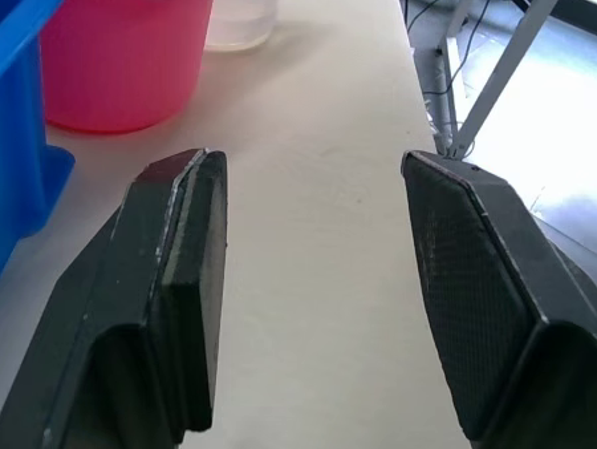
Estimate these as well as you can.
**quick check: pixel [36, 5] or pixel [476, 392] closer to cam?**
Pixel [476, 392]

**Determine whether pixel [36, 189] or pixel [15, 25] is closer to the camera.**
Pixel [15, 25]

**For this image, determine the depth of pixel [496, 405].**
Roughly 6.4 centimetres

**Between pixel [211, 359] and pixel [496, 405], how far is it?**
Roughly 3.6 centimetres

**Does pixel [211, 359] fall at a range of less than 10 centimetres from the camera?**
Yep

